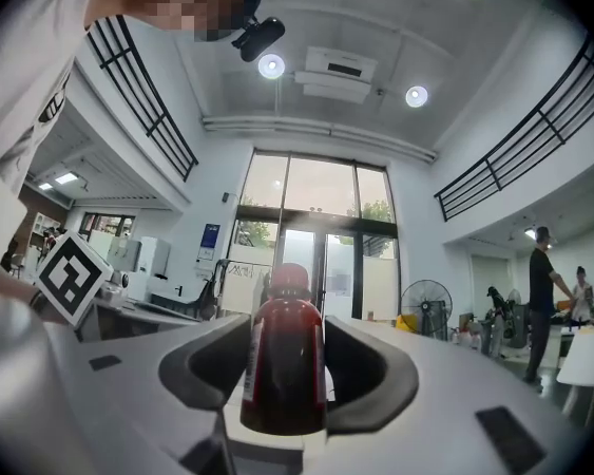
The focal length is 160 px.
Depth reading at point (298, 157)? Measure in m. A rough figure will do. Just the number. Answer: 3.8
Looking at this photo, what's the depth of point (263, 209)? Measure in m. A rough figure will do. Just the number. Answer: 3.2
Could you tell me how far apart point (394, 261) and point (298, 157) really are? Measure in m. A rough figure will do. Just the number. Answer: 3.3
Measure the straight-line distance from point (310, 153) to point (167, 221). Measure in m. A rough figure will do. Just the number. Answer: 3.7
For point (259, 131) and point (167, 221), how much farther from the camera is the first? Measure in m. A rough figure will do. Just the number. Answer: 0.6
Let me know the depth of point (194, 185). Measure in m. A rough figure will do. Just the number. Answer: 3.0
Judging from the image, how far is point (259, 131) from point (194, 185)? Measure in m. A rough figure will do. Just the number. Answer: 2.0
